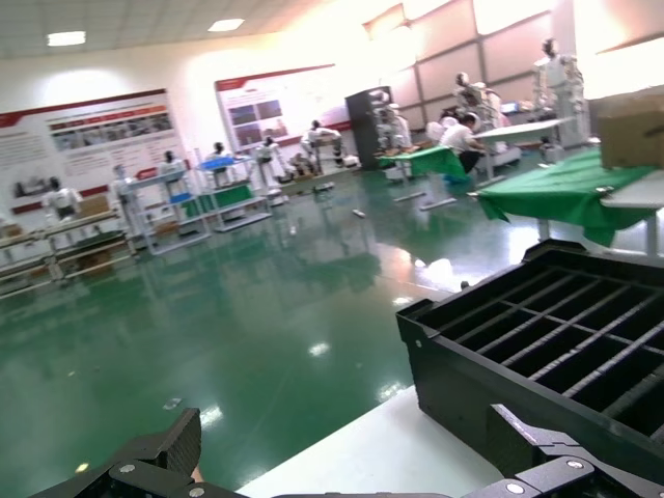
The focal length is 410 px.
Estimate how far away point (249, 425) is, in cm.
199.8
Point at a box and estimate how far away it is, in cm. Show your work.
Pixel: (633, 125)
Endpoints: (631, 98), (631, 166)
Span in pixels = 166 - 98 = 68 px
True span ~ 27.8 cm
Distance = focal length * true span / span in pixels = 410 * 27.8 / 68 = 167.6 cm
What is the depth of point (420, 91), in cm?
765.8
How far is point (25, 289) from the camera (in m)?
5.36
